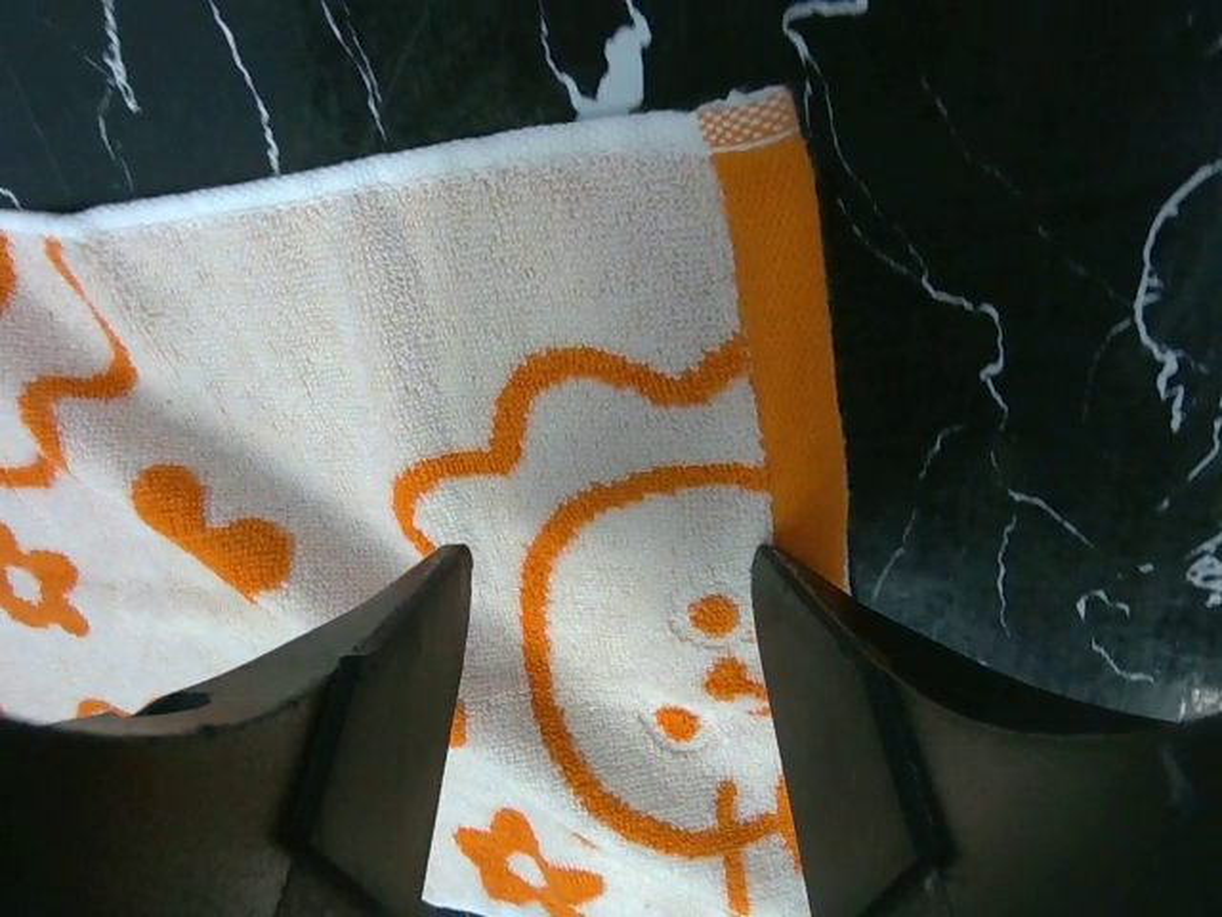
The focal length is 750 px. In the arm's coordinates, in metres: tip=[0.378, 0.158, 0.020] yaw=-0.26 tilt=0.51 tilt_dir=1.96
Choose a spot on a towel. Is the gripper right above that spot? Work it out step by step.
Towel: pixel (541, 344)
Going straight down, the gripper lands at: (623, 541)
Gap right in the image ≈ -0.016 m
Gap up in the image ≈ 0.041 m
Image right, in the arm's axes = (cos(yaw), sin(yaw)) = (cos(-0.26), sin(-0.26)) = (0.966, -0.257)
Image up, in the arm's axes = (-sin(yaw), cos(yaw)) = (0.257, 0.966)
Move = gap right × image right + gap up × image up = -0.016 × (0.966, -0.257) + 0.041 × (0.257, 0.966) = (-0.005, 0.044) m
Goal = tip + move = (0.378, 0.158) + (-0.005, 0.044) = (0.373, 0.202) m
Distance to move = √((-0.005)² + 0.044²) = 0.044 m
Lined up (within 0.02 m)? 0.044 ≥ 0.02, so no
